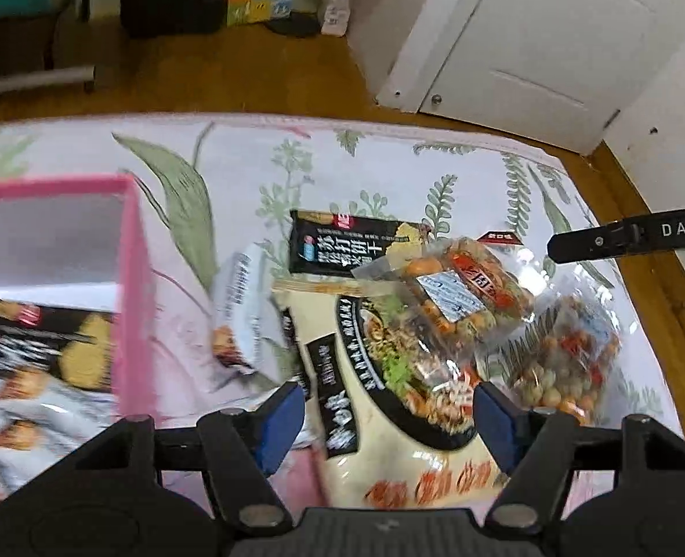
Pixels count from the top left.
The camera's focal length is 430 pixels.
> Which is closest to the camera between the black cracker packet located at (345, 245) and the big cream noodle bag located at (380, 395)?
the big cream noodle bag
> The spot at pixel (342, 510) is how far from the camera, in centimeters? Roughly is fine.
6cm
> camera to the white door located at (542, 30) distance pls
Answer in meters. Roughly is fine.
1.08m
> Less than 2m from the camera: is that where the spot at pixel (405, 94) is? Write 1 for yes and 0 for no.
1
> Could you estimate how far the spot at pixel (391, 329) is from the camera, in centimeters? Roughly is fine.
29cm
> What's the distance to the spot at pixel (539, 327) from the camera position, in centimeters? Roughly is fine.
33cm
